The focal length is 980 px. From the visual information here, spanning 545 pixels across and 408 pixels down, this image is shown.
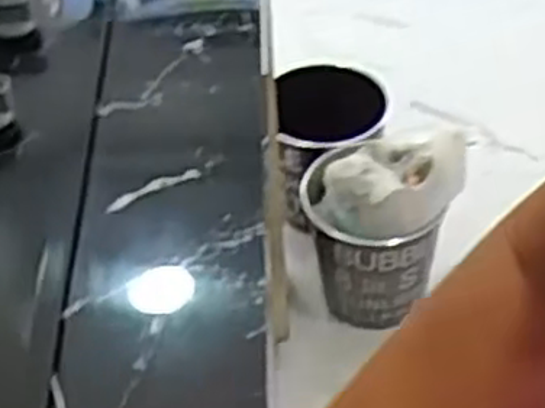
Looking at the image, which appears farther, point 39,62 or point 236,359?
point 39,62

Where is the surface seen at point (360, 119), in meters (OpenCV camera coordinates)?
(0.140, -0.135, 1.563)

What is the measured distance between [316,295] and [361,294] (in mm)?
112

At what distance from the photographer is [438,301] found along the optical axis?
381 millimetres

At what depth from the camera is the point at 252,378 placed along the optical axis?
1.822 feet

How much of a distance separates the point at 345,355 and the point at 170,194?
93.1 centimetres

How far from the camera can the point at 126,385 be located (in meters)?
0.546

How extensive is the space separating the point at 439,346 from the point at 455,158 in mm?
1058

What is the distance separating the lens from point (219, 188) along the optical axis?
0.653 metres

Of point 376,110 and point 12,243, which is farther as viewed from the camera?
point 376,110

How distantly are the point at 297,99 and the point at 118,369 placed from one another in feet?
3.469

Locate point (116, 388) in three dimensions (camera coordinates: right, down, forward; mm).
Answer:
(-83, 99, 544)

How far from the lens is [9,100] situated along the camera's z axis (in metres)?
0.673

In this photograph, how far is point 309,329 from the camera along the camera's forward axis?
1.547 m

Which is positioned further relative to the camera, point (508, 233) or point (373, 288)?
point (373, 288)

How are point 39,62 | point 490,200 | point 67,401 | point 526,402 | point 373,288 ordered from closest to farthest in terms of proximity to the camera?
point 526,402
point 67,401
point 39,62
point 373,288
point 490,200

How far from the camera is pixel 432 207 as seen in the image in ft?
4.526

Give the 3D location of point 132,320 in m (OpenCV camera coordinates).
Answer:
(-0.080, 0.067, 0.577)

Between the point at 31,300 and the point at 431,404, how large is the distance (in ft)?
3.699

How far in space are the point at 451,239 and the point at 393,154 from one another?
25.1 centimetres

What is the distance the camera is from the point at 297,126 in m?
1.523

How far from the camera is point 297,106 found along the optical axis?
1.548m

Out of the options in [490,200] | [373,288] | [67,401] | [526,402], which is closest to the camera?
[526,402]
